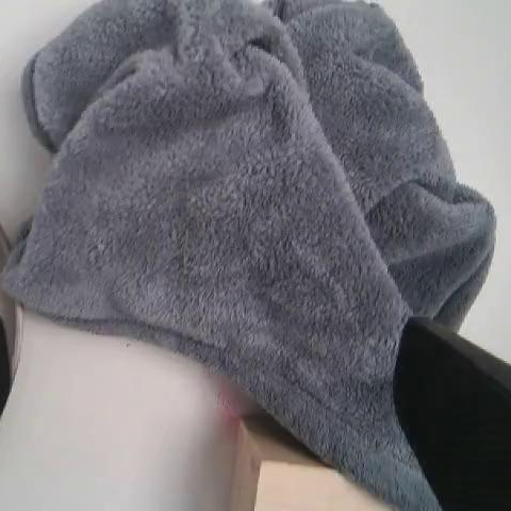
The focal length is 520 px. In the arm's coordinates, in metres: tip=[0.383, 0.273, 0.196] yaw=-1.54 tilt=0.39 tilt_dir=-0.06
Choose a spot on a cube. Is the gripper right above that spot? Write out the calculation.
Cube: pixel (303, 480)
Where the gripper would land: (182, 311)
Offset right in the image ≈ 0.056 m
Offset up in the image ≈ -0.073 m
Image right, in the arm's axes = (cos(yaw), sin(yaw)) = (cos(-1.54), sin(-1.54)) = (0.031, -1.000)
Image up, in the arm's axes = (-sin(yaw), cos(yaw)) = (1.000, 0.031)
Move = offset right * image right + offset up * image up = 0.056 * (0.031, -1.000) + (-0.073) * (1.000, 0.031) = (-0.071, -0.058) m
Goal = tip + move = (0.383, 0.273) + (-0.071, -0.058) = (0.312, 0.215) m
Length of the move = sqrt((-0.071)^2 + (-0.058)^2) = 0.092 m
Lined up (within 0.02 m)? 0.092 >= 0.02, so no
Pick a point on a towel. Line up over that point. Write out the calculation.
Towel: pixel (218, 181)
Where the gripper would land: (182, 311)
Offset right in the image ≈ 0.014 m
Offset up in the image ≈ 0.063 m
Image right, in the arm's axes = (cos(yaw), sin(yaw)) = (cos(-1.54), sin(-1.54)) = (0.031, -1.000)
Image up, in the arm's axes = (-sin(yaw), cos(yaw)) = (1.000, 0.031)
Move = offset right * image right + offset up * image up = 0.014 * (0.031, -1.000) + 0.063 * (1.000, 0.031) = (0.063, -0.012) m
Goal = tip + move = (0.383, 0.273) + (0.063, -0.012) = (0.446, 0.261) m
Length of the move = sqrt(0.063^2 + (-0.012)^2) = 0.064 m
Lined up already (within 0.02 m)? 0.064 >= 0.02, so no
